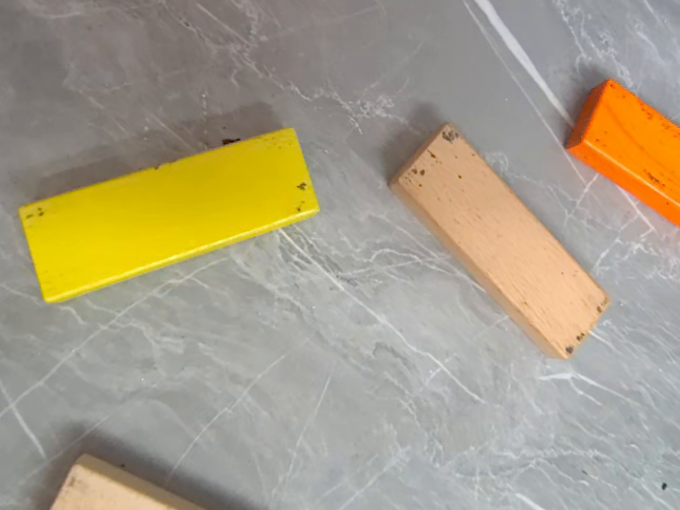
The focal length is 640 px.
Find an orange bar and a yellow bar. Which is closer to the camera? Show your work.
Orange bar: at (628, 142), depth ≈ 25.2 cm
Yellow bar: at (151, 218), depth ≈ 20.5 cm
Depths: 20.5 < 25.2
Closer: yellow bar
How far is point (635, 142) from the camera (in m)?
0.253
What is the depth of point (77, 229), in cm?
20.0
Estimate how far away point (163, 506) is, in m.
0.197
